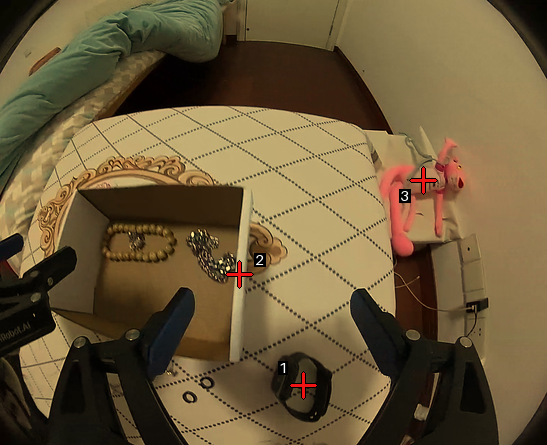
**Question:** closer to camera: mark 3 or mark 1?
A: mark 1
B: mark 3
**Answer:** A

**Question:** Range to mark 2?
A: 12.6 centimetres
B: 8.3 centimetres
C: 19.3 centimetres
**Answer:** A

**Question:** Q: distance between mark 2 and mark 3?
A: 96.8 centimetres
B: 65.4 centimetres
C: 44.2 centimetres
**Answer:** B

